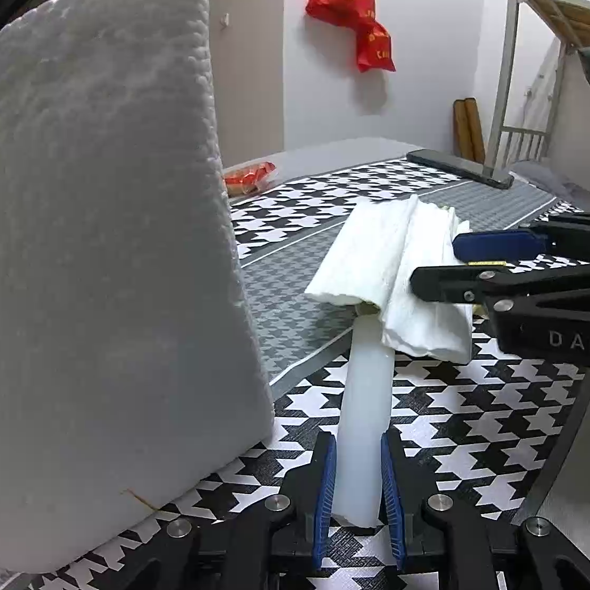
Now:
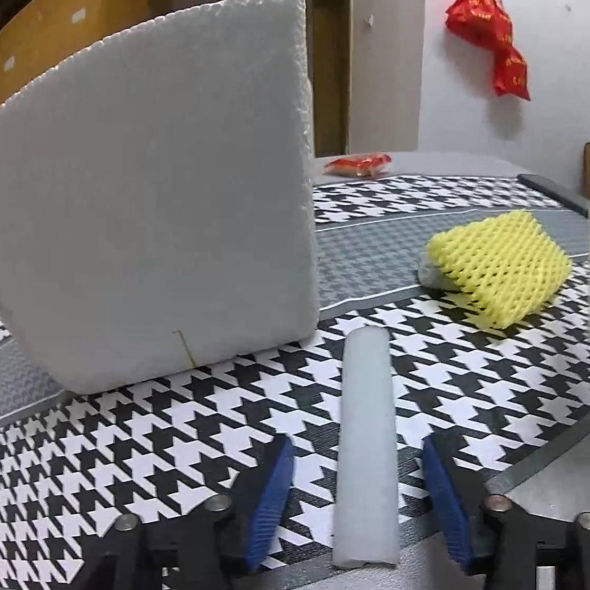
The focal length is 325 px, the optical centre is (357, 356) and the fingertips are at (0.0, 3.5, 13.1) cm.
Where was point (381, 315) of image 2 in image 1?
[336, 376]
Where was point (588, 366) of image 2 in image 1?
[540, 385]
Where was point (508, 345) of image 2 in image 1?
[451, 395]
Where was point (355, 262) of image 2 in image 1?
[278, 311]
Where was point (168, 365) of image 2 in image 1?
[128, 518]
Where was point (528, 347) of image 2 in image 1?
[473, 389]
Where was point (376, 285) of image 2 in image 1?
[313, 336]
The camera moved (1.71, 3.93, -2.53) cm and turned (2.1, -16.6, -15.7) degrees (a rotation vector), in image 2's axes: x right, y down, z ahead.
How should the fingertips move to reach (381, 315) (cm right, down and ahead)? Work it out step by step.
In image 1: (336, 376)
Lens distortion: small
Without the rotation = (336, 376) rotated by (-2.1, 16.6, 15.7) degrees = (424, 395)
Disparity in y = 395 − 315 = 80 px
Pixels from centre = 395 − 356 = 39 px
Depth = (focal length × move down − pixels from centre × move ahead) ÷ disparity = (325 × 3.93 − 39 × (-2.53)) ÷ 80 = (1277.25 − (-98.67)) ÷ 80 = 1375.92 ÷ 80 = 17.2 cm
Right of the camera = (x − centre x) × depth ÷ focal length = (381 − 357) × 17.2 ÷ 325 = 1.3 cm
Down from the camera = (y − centre y) × depth ÷ focal length = (315 − 356) × 17.2 ÷ 325 = -2.2 cm
From the fingertips = (right, down, depth) − fingertips = (1.3, -2.2, 17.2) − (0.0, 3.5, 13.1) = (1.3, -5.7, 4.1) cm
If I closed now, would that point be between the fingertips? no
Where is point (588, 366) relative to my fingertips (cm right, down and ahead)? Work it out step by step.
In image 1: (540, 385)
Lens distortion: too large to triangulate
Estimated depth ≈ 14.8 cm
Right of the camera ≈ 12.9 cm
Down from the camera ≈ 0.5 cm
From the fingertips = (right, down, depth) − fingertips = (12.9, 0.5, 14.8) − (0.0, 3.5, 13.1) = (12.9, -3.0, 1.7) cm
If I closed now, would that point be between the fingertips? no
